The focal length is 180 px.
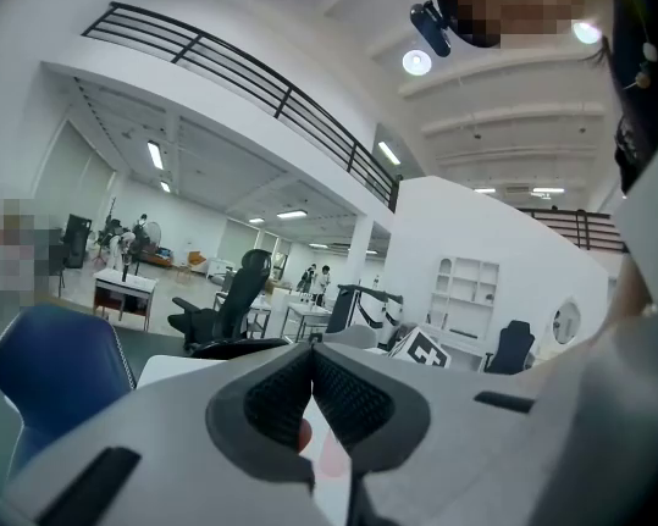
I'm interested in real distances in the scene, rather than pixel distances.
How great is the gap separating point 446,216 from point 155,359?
391.3 centimetres

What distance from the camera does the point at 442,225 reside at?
3.071 meters

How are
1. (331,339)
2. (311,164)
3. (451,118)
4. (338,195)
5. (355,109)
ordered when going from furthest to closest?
1. (451,118)
2. (355,109)
3. (338,195)
4. (311,164)
5. (331,339)

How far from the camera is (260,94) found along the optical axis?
178.9cm

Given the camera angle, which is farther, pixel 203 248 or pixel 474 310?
pixel 203 248

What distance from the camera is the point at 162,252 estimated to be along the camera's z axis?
170.31 inches

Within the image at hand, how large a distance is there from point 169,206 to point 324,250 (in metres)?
5.250

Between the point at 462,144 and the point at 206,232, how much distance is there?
8637 millimetres

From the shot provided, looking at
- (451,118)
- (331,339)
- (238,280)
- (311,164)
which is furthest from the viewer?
(451,118)

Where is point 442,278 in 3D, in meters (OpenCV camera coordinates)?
(1.850, 0.267, 2.810)

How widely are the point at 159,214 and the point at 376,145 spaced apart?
713.5cm

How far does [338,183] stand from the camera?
2.668 metres

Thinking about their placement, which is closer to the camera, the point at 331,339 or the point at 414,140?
the point at 331,339

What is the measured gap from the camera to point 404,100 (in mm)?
3962

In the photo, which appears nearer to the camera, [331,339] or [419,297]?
[331,339]

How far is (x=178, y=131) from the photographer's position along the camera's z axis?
5.823 feet

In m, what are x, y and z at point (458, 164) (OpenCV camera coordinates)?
(4.680, -3.416, 5.446)

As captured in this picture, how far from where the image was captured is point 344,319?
2.475m

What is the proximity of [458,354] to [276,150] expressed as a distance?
3786mm

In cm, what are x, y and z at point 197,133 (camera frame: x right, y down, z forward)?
(-184.1, -186.5, 187.8)

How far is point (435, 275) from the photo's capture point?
2.941 meters

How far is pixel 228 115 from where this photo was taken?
57.53 inches

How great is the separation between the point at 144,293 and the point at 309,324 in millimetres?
2131
